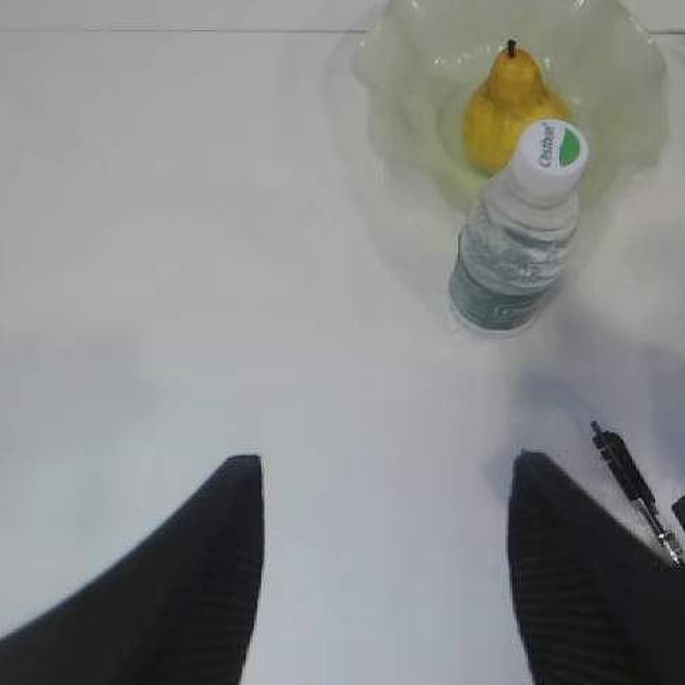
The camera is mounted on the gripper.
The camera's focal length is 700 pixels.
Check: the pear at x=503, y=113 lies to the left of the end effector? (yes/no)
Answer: No
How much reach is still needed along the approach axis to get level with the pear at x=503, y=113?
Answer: About 38.0cm along the axis.
